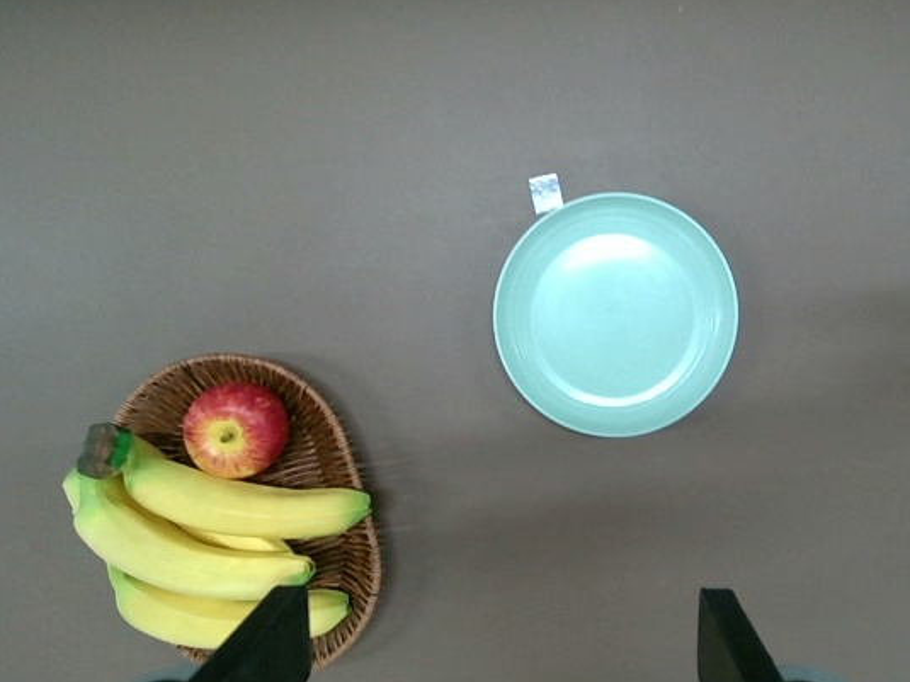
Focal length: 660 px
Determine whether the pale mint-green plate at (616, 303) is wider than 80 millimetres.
Yes
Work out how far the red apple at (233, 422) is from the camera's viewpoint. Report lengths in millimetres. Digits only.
490
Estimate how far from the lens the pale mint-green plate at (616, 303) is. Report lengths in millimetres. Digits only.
548
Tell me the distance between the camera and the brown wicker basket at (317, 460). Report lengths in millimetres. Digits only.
550
